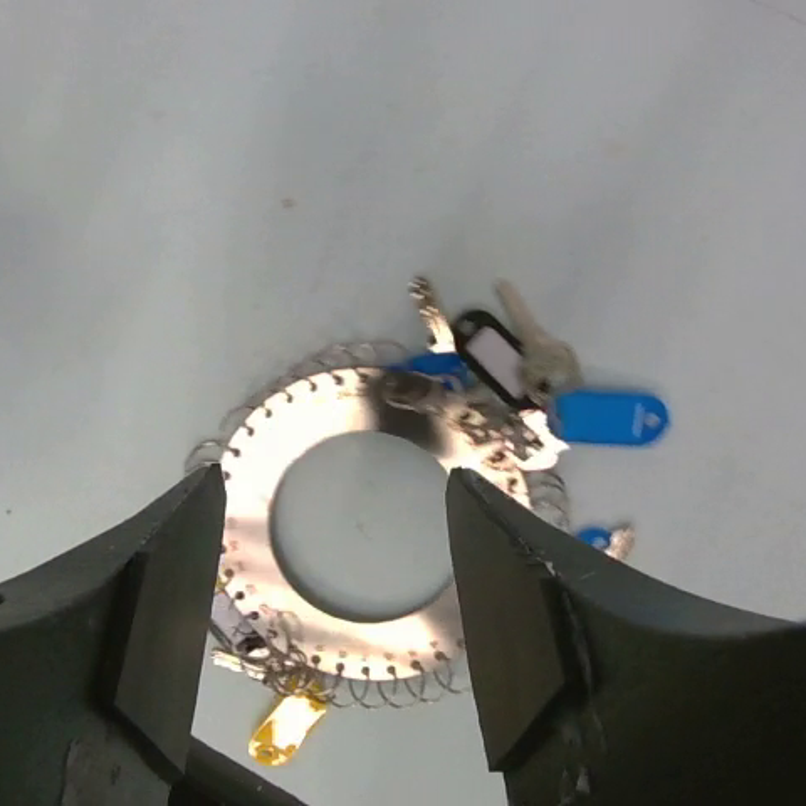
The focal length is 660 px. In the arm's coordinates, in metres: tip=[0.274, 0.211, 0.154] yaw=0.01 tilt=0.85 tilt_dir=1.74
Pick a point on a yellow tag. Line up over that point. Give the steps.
Yellow tag: pixel (277, 737)
Going straight down, the gripper lands at: (398, 430)
Gap right in the image ~ -0.058 m
Gap up in the image ~ -0.147 m
Image right, in the arm's axes = (cos(yaw), sin(yaw)) = (cos(0.01), sin(0.01)) = (1.000, 0.010)
Image up, in the arm's axes = (-sin(yaw), cos(yaw)) = (-0.010, 1.000)
Move = gap right * image right + gap up * image up = -0.058 * (1.000, 0.010) + (-0.147) * (-0.010, 1.000) = (-0.057, -0.148) m
Target = tip + move = (0.274, 0.211) + (-0.057, -0.148) = (0.217, 0.063) m
Distance to move = sqrt((-0.057)**2 + (-0.148)**2) = 0.159 m
Lined up already (within 0.02 m)? 0.159 >= 0.02, so no
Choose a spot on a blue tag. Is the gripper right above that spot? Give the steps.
Blue tag: pixel (588, 415)
Going straight down, the gripper lands at: (398, 430)
Gap right in the image ~ 0.077 m
Gap up in the image ~ 0.006 m
Image right, in the arm's axes = (cos(yaw), sin(yaw)) = (cos(0.01), sin(0.01)) = (1.000, 0.010)
Image up, in the arm's axes = (-sin(yaw), cos(yaw)) = (-0.010, 1.000)
Move = gap right * image right + gap up * image up = 0.077 * (1.000, 0.010) + 0.006 * (-0.010, 1.000) = (0.077, 0.007) m
Target = tip + move = (0.274, 0.211) + (0.077, 0.007) = (0.351, 0.218) m
Distance to move = sqrt(0.077**2 + 0.007**2) = 0.077 m
Lined up (within 0.02 m)? 0.077 >= 0.02, so no
